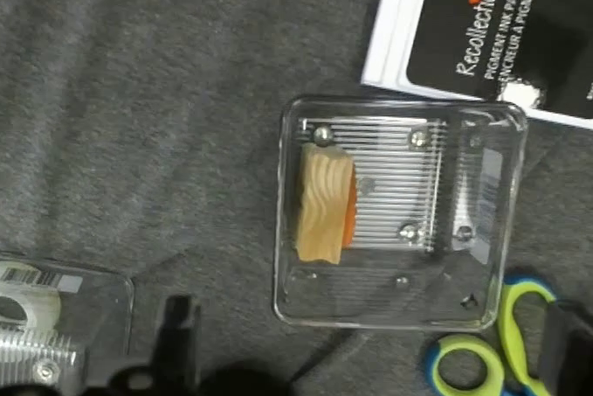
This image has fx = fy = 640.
gripper aperture needed for the wooden block at x=329, y=163, in centimeters?
=> 2.4
From the camera, how far is the wooden block at x=329, y=163, in centimeters?
=> 29.4
What's the biggest dimension of the wooden block at x=329, y=163, in centimeters?
=> 5.3
